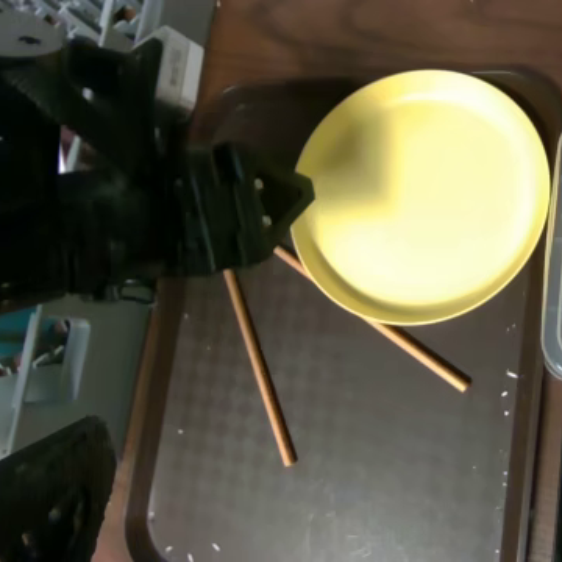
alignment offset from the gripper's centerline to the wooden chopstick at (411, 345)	Right by 3.7 cm, down by 11.8 cm.
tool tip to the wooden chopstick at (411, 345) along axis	23.1 cm.
